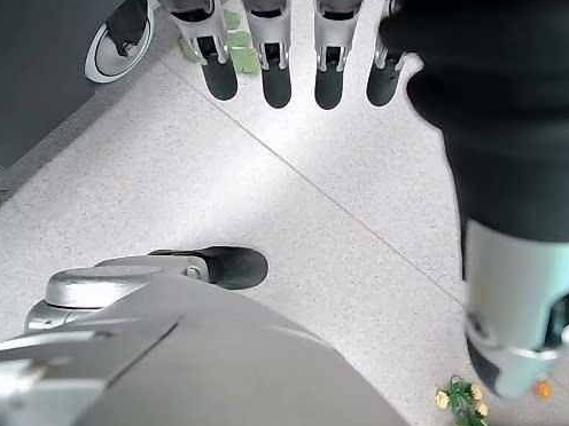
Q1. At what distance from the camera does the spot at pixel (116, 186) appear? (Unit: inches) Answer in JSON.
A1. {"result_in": 26.9}

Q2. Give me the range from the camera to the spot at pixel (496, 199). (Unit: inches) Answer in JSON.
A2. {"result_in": 2.4}

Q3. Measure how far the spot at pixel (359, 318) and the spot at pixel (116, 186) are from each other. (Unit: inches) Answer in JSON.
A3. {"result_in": 20.1}

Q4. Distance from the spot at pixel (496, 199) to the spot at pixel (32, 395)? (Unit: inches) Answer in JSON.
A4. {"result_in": 4.3}

